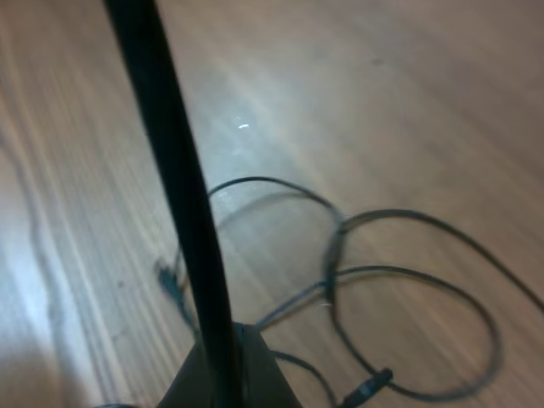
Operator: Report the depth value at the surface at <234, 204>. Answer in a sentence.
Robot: The surface at <234, 204> sits 35.1 cm from the camera.
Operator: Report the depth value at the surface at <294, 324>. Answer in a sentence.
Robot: The surface at <294, 324> sits 31.2 cm from the camera.
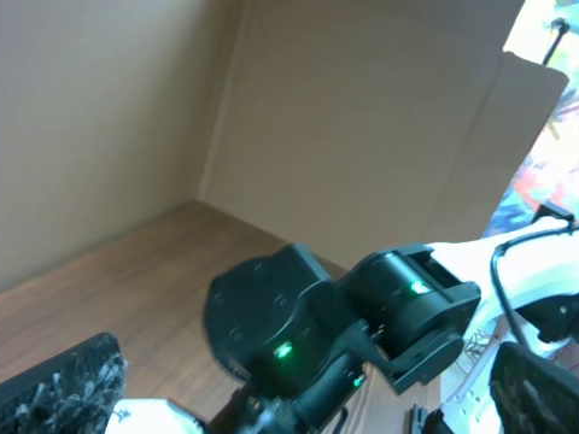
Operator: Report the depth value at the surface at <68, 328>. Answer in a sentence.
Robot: The surface at <68, 328> sits 66.6 cm from the camera.
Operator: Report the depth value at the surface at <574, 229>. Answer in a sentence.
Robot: The surface at <574, 229> sits 33.5 cm from the camera.
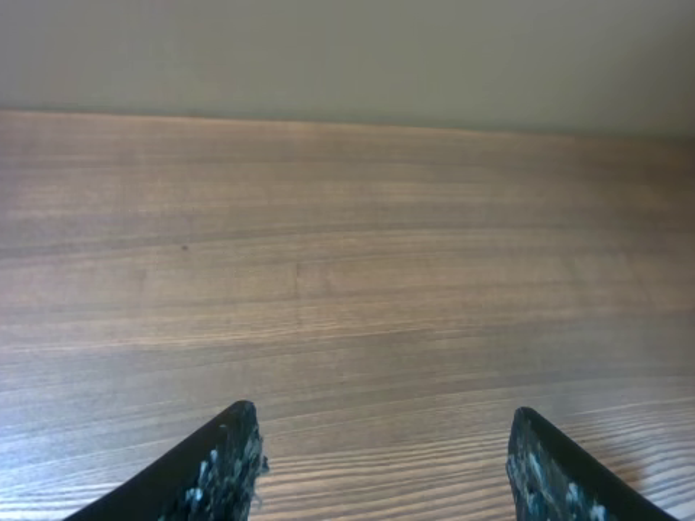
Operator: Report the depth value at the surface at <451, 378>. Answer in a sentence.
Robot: The surface at <451, 378> sits 49.8 cm from the camera.
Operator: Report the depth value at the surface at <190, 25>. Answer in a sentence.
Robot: The surface at <190, 25> sits 61.9 cm from the camera.
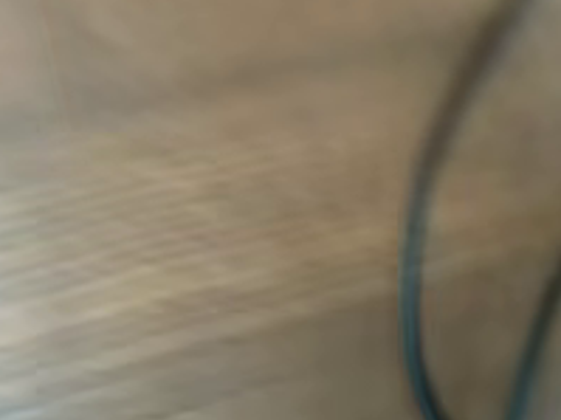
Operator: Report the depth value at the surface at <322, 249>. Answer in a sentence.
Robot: The surface at <322, 249> sits 21.2 cm from the camera.
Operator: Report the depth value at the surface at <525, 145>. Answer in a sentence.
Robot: The surface at <525, 145> sits 22.0 cm from the camera.
